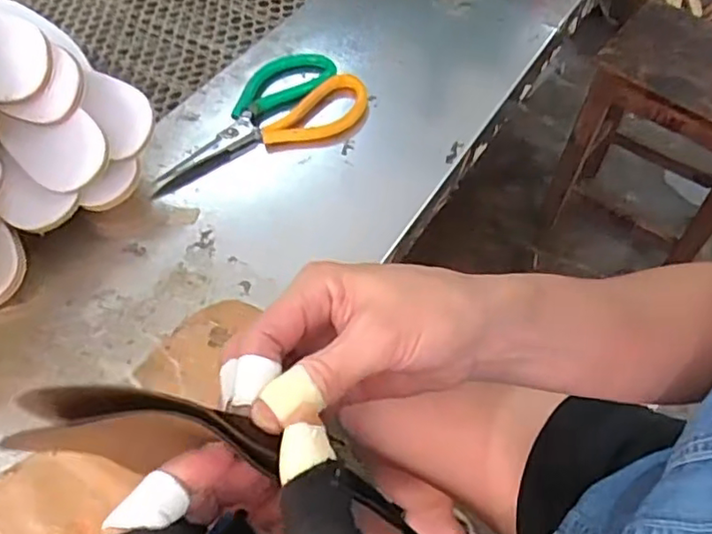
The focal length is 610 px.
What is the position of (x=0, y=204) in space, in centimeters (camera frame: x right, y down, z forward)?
(-23.5, -4.2, 43.7)

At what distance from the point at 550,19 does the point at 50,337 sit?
1.721 ft

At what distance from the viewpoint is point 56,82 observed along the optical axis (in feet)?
1.356

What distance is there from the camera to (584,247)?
1.278 m

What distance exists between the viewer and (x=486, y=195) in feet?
4.595

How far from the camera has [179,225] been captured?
18.50 inches

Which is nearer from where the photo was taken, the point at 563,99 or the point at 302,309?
the point at 302,309

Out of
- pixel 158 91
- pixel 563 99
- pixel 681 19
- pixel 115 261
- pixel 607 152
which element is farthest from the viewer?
pixel 563 99

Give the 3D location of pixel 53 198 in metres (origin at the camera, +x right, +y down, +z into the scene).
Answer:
(-0.202, -0.047, 0.437)

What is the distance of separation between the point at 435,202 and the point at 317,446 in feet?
1.017

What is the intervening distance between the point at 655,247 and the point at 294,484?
1226 millimetres

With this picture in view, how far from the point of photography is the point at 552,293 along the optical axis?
0.292 m

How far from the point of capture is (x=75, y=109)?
0.424 metres

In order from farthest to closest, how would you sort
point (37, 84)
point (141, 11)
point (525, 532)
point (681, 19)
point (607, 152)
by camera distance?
1. point (607, 152)
2. point (681, 19)
3. point (141, 11)
4. point (525, 532)
5. point (37, 84)

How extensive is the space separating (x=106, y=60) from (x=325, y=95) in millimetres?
237

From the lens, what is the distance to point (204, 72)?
0.606 meters

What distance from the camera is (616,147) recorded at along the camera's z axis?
4.421 ft

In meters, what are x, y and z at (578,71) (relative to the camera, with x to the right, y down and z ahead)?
(0.627, -0.553, 1.656)

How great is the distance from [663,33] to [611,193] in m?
0.477

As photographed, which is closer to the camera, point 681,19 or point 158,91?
point 158,91

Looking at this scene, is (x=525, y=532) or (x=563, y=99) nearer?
(x=525, y=532)

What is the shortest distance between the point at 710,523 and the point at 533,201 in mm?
1240

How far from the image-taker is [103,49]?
24.70 inches
